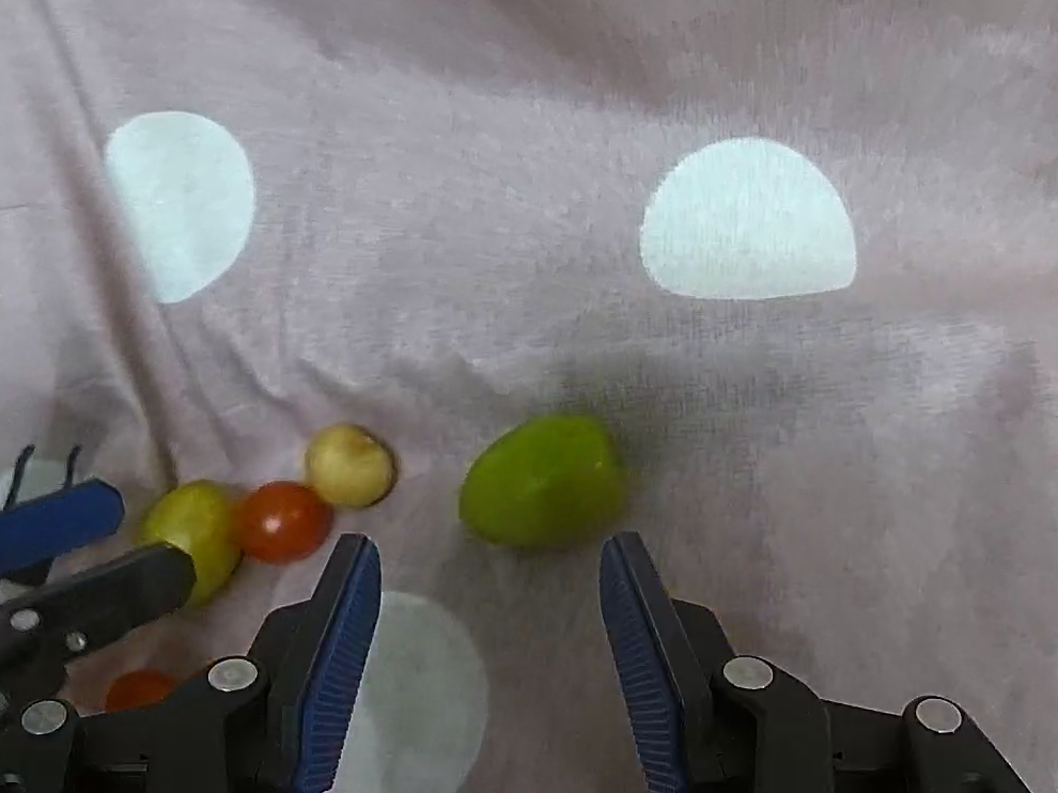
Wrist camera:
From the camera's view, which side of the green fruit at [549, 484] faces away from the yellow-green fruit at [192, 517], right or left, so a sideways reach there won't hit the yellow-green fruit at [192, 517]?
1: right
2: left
1
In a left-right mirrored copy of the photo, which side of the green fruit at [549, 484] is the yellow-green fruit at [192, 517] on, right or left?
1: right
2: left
1
